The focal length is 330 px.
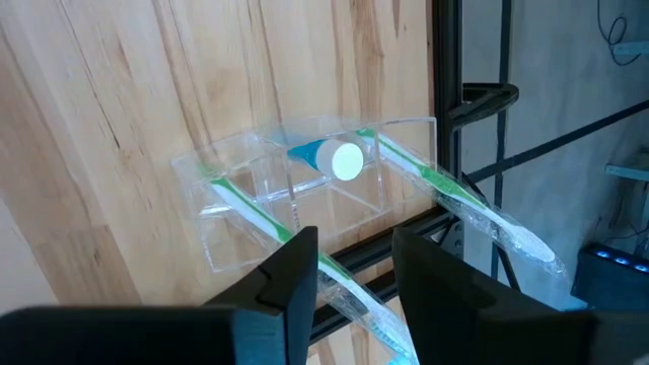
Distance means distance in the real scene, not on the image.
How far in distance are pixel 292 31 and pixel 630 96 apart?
3.260m

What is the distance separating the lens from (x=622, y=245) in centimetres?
289.0

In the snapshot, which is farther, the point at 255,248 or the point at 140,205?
the point at 255,248

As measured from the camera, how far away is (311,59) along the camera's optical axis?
0.885 feet

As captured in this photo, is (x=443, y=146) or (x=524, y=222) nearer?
(x=443, y=146)

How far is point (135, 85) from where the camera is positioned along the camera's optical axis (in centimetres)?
21.3

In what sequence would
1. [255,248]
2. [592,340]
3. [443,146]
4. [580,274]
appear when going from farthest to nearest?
[580,274] → [443,146] → [255,248] → [592,340]

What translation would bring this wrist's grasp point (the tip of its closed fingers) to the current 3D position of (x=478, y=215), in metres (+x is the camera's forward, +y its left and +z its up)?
(0.134, -0.103, -0.005)

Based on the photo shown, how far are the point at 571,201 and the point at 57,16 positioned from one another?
2.982 m

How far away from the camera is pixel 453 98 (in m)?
0.340

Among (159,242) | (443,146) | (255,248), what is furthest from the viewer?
(443,146)

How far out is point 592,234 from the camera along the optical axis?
107.72 inches

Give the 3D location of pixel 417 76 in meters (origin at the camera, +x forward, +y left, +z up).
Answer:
(0.329, -0.093, 0.108)

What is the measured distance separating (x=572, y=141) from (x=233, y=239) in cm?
263.9

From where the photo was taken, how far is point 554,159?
214.9 cm

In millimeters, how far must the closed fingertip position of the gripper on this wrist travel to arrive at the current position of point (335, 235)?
220

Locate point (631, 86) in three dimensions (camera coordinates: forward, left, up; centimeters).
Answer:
(244.2, -228.7, 72.8)

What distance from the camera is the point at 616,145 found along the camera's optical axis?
255.0 cm

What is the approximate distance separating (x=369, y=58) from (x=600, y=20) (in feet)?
8.439

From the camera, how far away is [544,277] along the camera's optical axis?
8.119ft

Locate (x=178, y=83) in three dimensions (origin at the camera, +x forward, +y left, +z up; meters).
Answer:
(0.226, 0.100, 0.069)

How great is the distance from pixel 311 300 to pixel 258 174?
19.3 centimetres

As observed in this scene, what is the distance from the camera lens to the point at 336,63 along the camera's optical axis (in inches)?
11.06

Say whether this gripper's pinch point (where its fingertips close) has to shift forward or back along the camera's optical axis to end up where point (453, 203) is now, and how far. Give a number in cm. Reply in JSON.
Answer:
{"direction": "forward", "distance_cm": 14.4}

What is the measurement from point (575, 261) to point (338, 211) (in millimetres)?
3198

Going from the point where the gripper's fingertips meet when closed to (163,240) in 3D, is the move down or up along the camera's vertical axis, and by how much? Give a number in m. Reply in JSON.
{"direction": "down", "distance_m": 0.024}

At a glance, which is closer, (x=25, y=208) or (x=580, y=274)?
(x=25, y=208)
